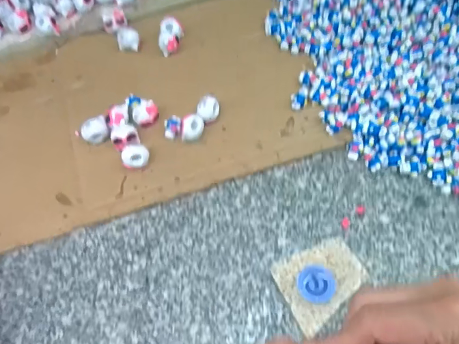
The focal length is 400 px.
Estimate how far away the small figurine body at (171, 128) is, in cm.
40.1
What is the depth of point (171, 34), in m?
0.444
